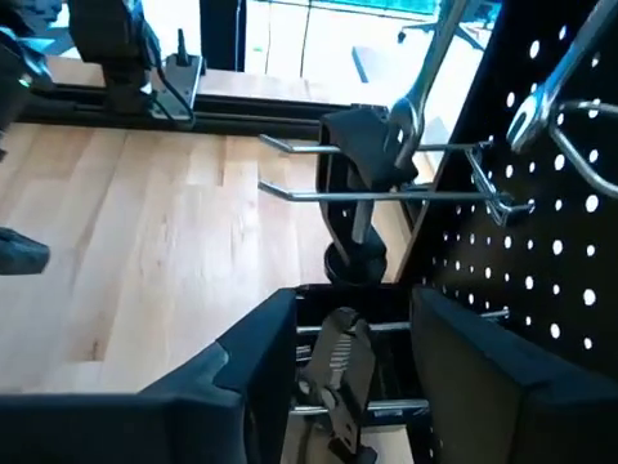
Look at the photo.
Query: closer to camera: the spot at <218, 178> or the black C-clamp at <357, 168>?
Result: the black C-clamp at <357, 168>
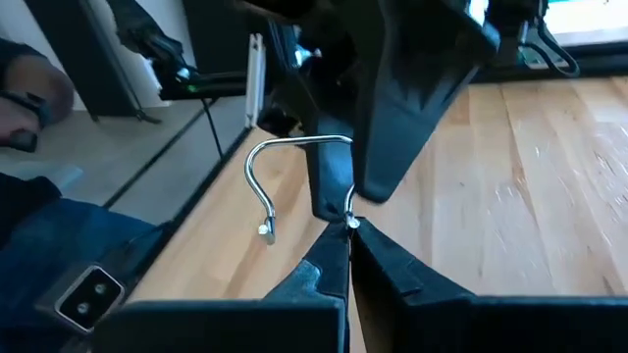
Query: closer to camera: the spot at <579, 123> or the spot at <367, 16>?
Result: the spot at <367, 16>
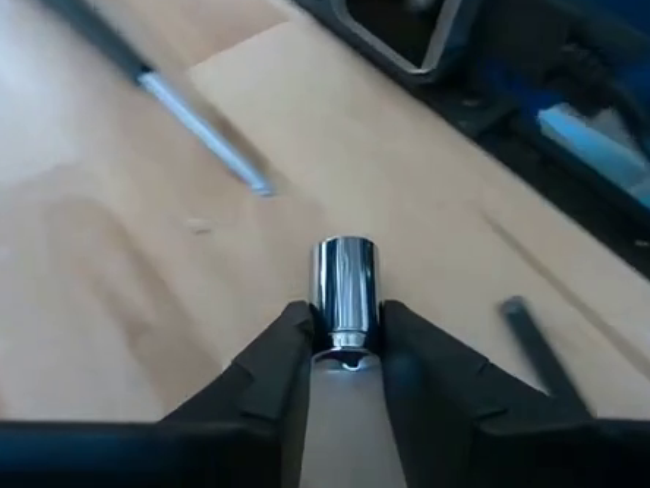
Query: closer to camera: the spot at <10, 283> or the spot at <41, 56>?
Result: the spot at <10, 283>
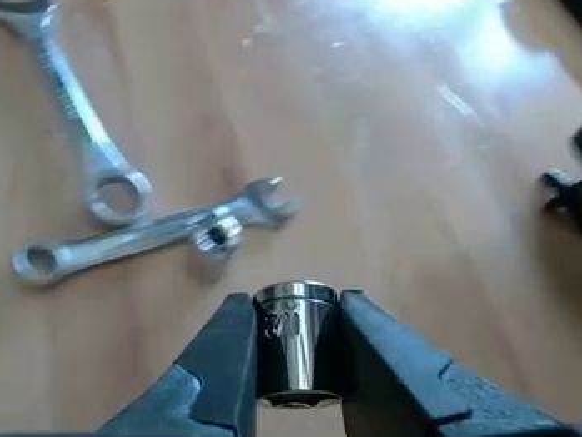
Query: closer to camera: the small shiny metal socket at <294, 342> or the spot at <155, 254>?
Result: the small shiny metal socket at <294, 342>
